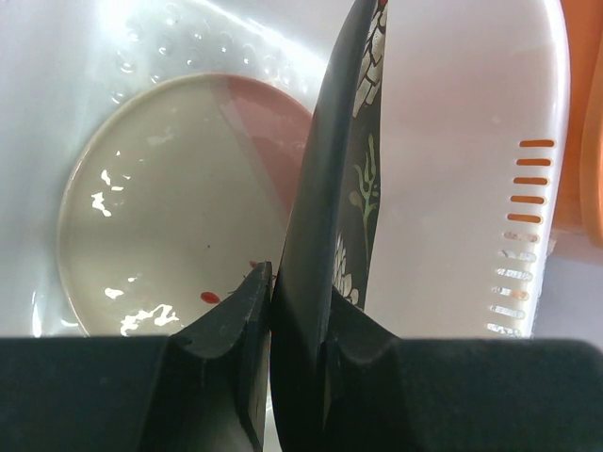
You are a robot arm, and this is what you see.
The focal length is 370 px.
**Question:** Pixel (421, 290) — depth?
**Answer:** Around 0.266 meters.

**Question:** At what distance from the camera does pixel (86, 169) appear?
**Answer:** Around 0.194 meters.

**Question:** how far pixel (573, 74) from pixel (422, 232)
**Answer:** Around 0.136 meters.

